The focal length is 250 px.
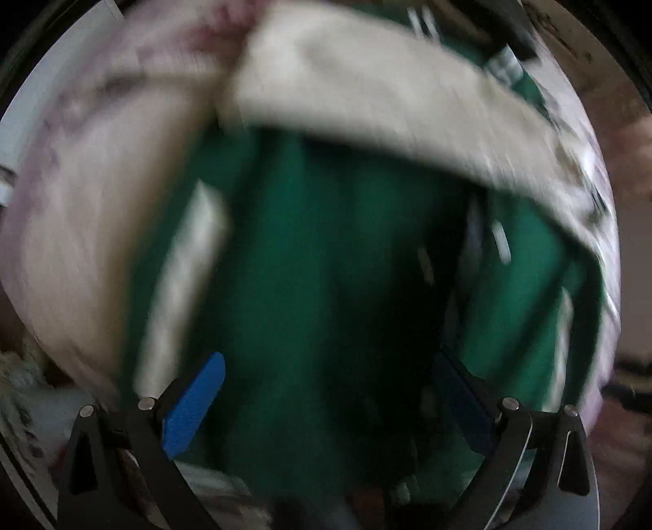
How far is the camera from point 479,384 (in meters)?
0.079

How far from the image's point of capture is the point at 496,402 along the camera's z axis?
0.066m

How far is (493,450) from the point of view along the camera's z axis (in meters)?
0.047

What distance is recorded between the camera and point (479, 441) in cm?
6.0

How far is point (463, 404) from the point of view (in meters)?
0.079

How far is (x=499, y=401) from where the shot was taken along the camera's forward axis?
0.066 metres

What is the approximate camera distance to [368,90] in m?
0.160

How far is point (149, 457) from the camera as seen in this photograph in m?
0.038
